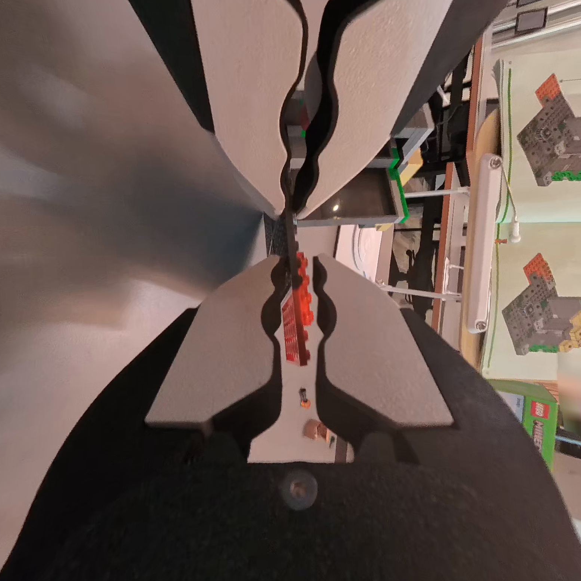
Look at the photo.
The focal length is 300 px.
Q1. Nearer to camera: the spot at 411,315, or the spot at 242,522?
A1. the spot at 242,522

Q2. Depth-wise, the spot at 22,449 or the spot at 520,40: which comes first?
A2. the spot at 22,449

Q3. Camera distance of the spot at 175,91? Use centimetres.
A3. 18.7 centimetres

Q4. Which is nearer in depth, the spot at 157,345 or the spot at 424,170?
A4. the spot at 157,345

